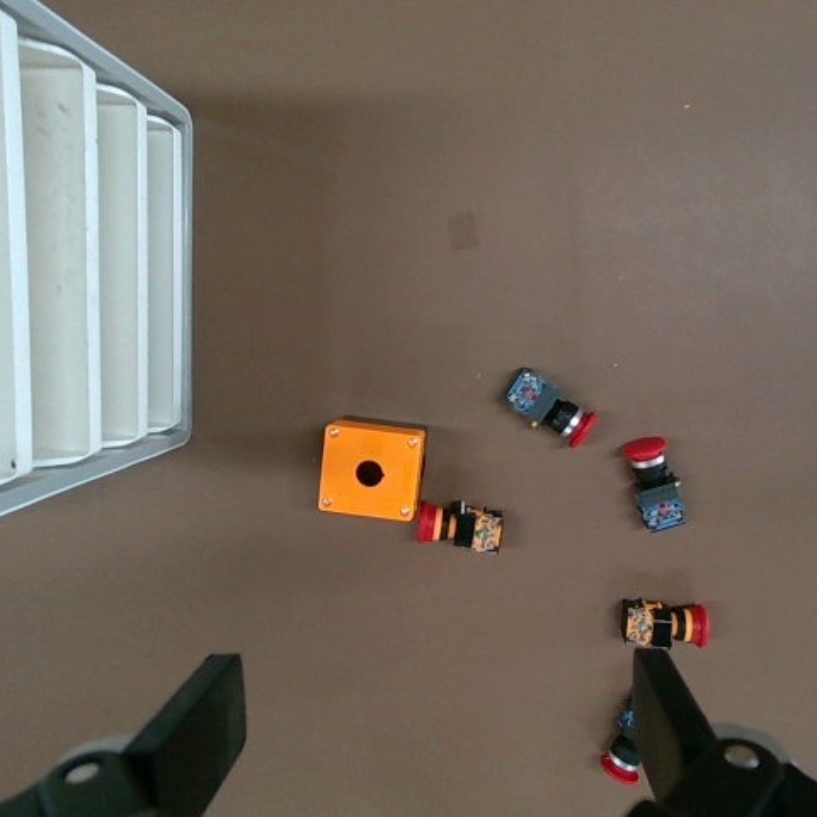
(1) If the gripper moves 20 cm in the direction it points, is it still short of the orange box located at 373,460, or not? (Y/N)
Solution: Y.
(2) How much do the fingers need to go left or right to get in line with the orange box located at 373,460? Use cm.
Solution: Left by 7.9 cm.
